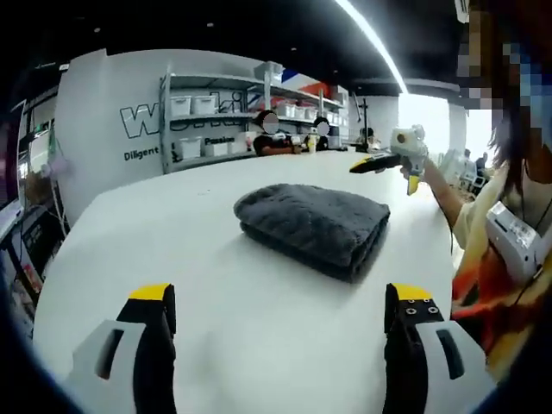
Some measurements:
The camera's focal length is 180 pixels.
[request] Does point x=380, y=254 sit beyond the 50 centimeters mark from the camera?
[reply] no
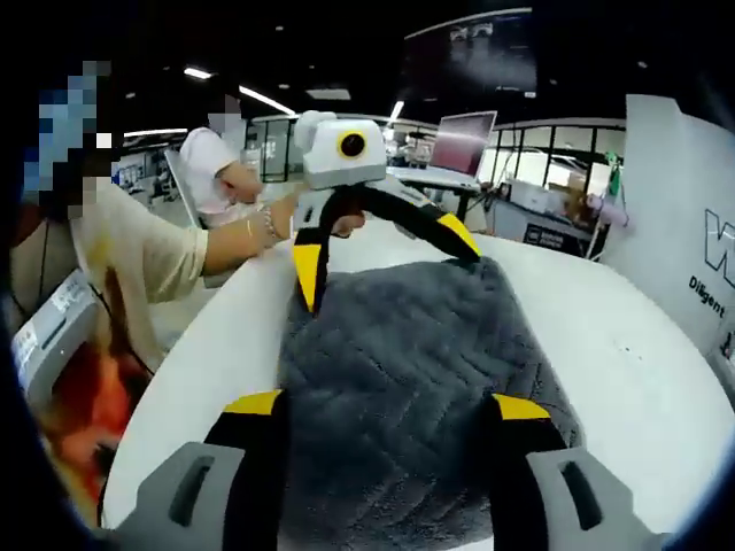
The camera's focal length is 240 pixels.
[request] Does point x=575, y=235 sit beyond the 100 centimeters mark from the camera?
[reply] yes
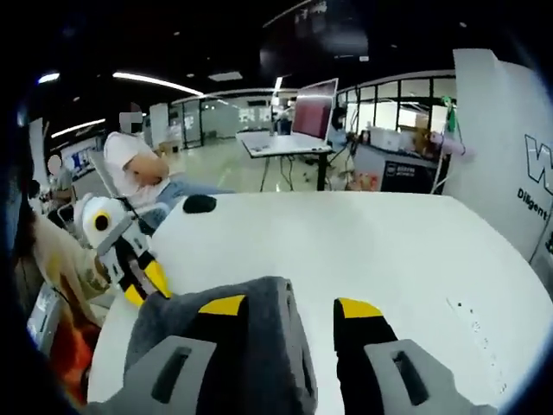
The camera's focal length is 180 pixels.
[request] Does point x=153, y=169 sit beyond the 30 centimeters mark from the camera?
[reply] yes
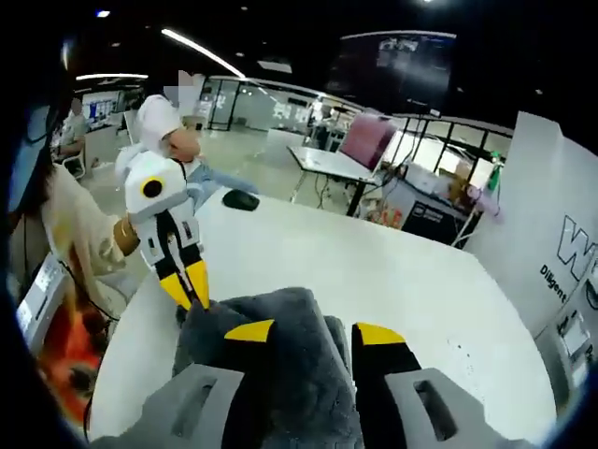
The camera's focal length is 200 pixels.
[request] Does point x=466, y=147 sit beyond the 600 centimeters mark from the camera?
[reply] no
